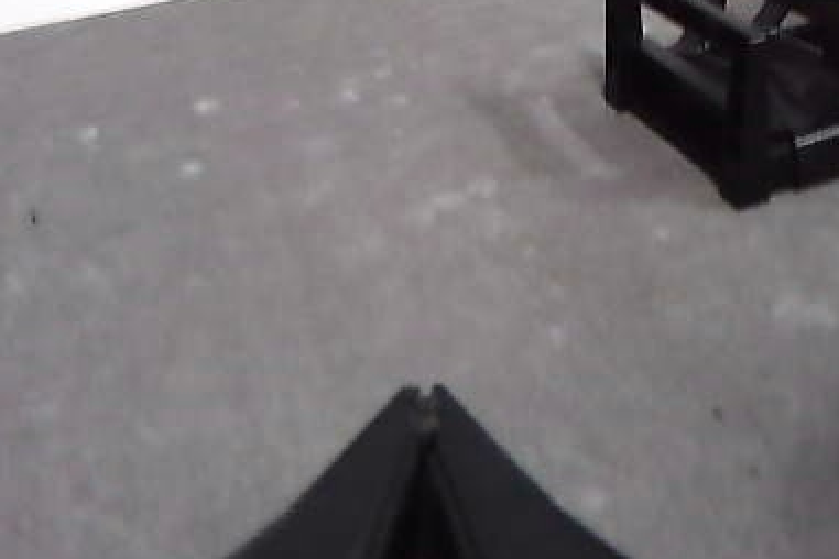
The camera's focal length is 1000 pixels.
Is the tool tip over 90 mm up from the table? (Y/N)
Y
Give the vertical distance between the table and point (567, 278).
about 0 mm
